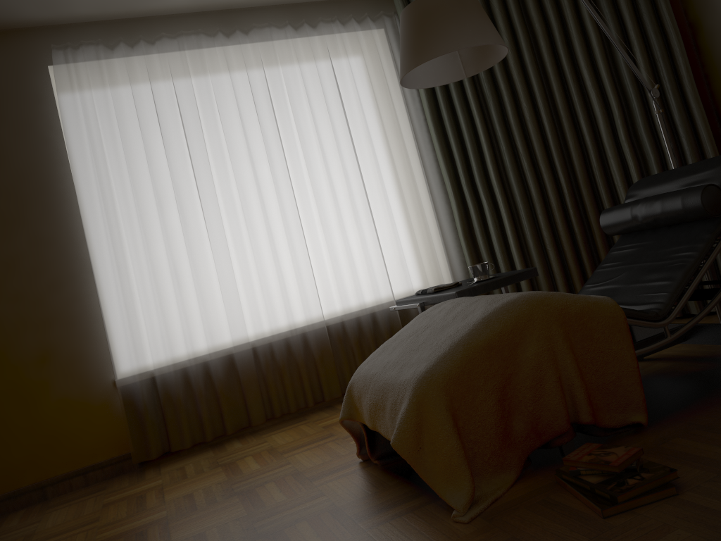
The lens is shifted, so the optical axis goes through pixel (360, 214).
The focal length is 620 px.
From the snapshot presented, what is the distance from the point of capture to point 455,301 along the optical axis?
2354 millimetres

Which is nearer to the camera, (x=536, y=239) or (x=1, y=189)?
(x=1, y=189)

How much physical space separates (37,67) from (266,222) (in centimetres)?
151

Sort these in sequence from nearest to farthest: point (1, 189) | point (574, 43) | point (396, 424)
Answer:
point (396, 424), point (1, 189), point (574, 43)

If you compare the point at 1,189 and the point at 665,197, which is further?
the point at 1,189

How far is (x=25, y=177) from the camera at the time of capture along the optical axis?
3.32 meters

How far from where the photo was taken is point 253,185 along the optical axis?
3.64 m

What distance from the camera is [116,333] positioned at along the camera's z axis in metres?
3.26

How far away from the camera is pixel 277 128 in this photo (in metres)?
3.73

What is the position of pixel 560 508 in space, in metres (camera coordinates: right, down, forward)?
(0.51, 0.76, 1.60)

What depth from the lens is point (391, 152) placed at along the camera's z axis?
3.94 meters

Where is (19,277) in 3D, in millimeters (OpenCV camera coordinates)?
(-1771, 329, 3228)

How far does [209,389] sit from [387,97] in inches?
82.0

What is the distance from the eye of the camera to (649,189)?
2.76 metres

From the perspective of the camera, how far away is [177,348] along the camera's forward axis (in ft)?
11.0

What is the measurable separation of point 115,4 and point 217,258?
4.98 ft

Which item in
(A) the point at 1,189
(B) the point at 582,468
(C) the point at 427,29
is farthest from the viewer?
(A) the point at 1,189

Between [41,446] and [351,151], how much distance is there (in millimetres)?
2315

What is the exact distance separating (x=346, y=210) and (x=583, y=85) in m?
1.60

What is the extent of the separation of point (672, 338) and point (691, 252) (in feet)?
1.20

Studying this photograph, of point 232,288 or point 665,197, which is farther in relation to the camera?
point 232,288

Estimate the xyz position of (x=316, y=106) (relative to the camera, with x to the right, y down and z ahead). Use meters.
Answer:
(-0.27, -0.67, 3.86)

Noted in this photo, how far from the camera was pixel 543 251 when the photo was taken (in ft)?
12.3
